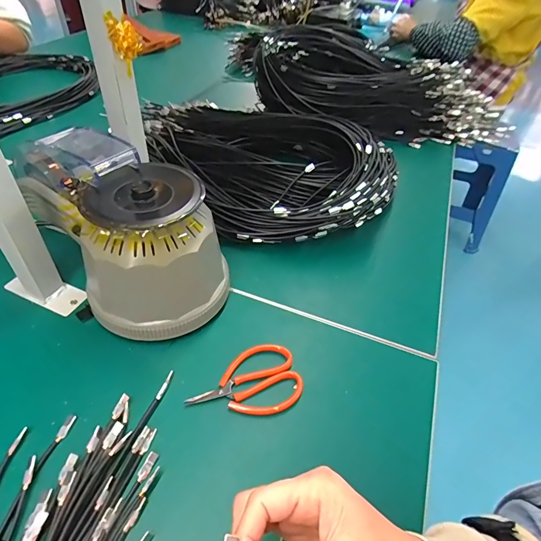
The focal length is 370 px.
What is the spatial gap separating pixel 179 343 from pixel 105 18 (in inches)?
13.94

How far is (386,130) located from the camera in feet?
2.702

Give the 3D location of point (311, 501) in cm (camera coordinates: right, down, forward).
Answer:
(2.3, 12.9, 20.9)

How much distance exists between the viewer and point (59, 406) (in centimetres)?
36.2

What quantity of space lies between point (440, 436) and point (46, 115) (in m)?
2.166

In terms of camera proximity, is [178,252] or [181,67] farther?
[181,67]

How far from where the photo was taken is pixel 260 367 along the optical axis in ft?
1.305

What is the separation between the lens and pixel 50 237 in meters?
0.450

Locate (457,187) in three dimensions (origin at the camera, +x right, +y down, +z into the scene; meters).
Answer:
(0.934, -0.414, 1.873)

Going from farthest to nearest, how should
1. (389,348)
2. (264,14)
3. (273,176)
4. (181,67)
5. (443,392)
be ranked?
(443,392) > (264,14) > (181,67) > (273,176) > (389,348)

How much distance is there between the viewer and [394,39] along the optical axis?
145.9 centimetres

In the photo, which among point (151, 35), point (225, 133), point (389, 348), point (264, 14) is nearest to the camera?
point (389, 348)

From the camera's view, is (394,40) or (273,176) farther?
(394,40)

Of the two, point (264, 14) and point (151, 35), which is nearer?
point (151, 35)

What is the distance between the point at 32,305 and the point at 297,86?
63.8 cm

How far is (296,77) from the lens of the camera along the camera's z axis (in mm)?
787

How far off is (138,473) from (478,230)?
5.477 ft

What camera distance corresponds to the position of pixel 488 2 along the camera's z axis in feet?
3.403

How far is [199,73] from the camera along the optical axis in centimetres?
134.7

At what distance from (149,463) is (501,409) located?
206.8 cm

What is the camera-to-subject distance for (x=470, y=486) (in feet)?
6.443

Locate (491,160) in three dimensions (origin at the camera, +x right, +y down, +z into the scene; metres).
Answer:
(0.810, -0.405, 1.374)

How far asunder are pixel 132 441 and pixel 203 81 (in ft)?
4.395
